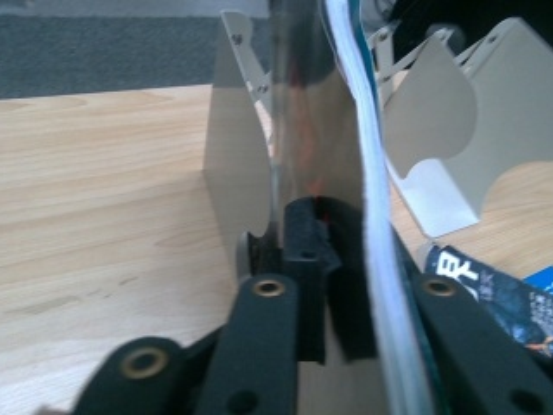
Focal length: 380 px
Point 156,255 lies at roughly 32 centimeters from the camera.
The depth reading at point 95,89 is 119 centimeters.
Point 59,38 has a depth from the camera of 126 centimeters.
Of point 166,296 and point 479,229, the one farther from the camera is point 479,229.
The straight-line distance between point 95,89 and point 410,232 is 114 centimeters.
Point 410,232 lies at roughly 40 centimeters from the camera.
